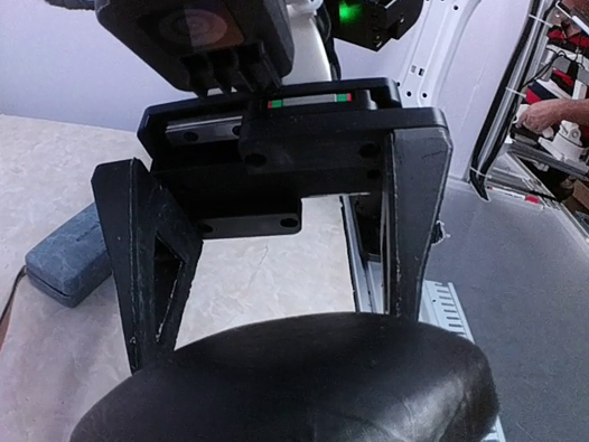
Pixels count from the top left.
Let me know the depth of the spot at pixel (529, 342). No need to be exact. It's 394 millimeters away.
Give the depth of the spot at pixel (436, 215) relative to the camera. No need to be exact. Depth: 111 millimeters.
Range to the spot at pixel (415, 151)? No need to be exact. The spot at pixel (415, 151) sits about 114 millimeters away.
What's the range from the camera to the spot at pixel (358, 205)? No need to be exact. It's roughly 541 millimeters from the lens.
